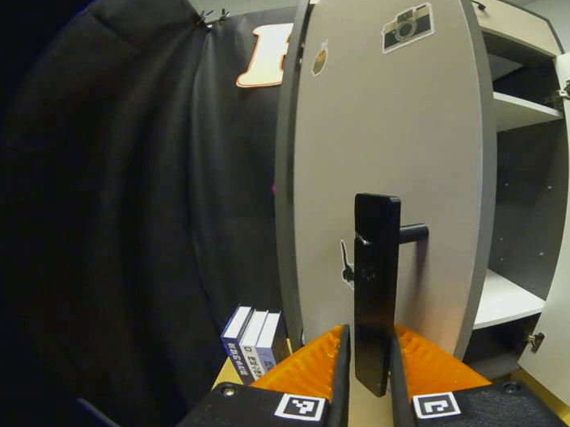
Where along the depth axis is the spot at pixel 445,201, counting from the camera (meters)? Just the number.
0.096

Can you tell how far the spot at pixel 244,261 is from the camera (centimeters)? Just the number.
72.9

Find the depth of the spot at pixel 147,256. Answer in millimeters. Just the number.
616

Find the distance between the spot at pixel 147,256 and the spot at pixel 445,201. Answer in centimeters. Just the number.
69.7

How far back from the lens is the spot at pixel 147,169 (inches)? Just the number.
24.1

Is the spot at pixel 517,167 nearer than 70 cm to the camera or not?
Yes.

